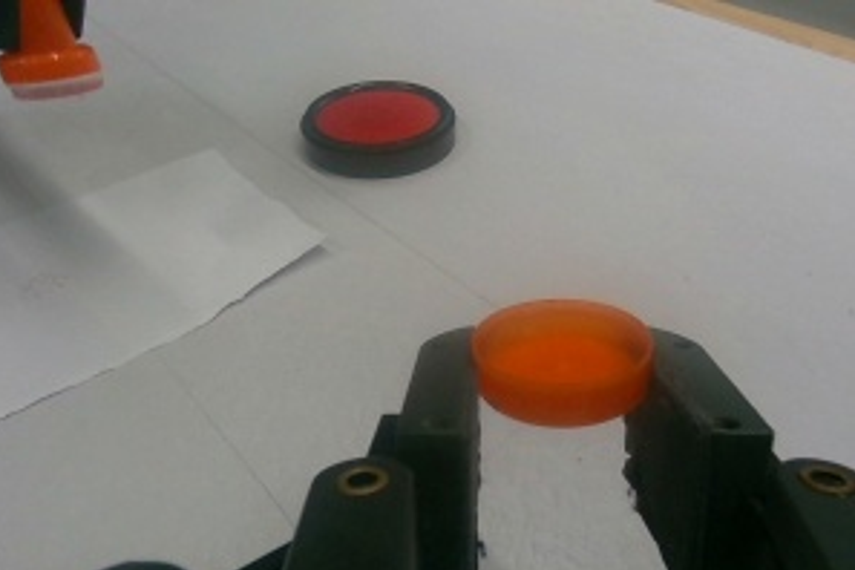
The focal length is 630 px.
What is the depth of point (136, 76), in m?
0.33
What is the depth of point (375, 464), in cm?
7.2
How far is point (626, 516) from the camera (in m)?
0.16
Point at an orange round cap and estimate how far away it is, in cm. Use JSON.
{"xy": [562, 352], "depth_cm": 10.0}
